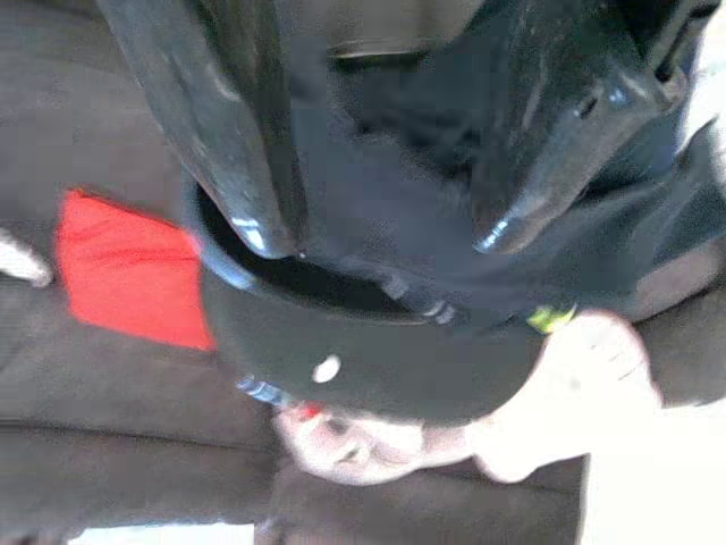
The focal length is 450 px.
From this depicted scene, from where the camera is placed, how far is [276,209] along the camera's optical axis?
7.8 cm

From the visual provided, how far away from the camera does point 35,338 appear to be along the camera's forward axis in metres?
0.903

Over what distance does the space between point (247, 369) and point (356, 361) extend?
11.2 cm

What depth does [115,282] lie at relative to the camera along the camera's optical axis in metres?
0.730

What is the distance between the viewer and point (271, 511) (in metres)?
1.033

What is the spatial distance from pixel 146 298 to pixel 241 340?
394mm

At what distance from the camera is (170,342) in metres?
0.893

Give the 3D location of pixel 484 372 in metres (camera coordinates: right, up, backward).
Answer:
(0.139, -0.110, -0.535)

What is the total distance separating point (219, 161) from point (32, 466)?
44.47 inches

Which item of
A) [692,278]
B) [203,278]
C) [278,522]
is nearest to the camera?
[203,278]

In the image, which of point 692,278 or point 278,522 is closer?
point 692,278

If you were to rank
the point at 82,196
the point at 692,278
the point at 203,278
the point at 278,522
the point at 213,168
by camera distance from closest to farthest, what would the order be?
the point at 213,168 → the point at 203,278 → the point at 82,196 → the point at 692,278 → the point at 278,522

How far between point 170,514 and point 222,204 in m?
1.105

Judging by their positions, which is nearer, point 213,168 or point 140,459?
point 213,168

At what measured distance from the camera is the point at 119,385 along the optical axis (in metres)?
0.935

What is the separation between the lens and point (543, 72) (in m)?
0.067

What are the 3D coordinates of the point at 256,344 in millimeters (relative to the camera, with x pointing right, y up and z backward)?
(-107, -65, -455)

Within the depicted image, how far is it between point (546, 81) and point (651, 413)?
3.496ft

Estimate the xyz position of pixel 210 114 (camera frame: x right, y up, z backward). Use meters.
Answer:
(-0.020, 0.021, -0.059)

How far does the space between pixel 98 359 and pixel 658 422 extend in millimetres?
1160

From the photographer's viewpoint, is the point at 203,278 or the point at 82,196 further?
the point at 82,196

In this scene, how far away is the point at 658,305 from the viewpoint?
89.1 centimetres

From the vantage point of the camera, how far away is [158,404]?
95.5 centimetres
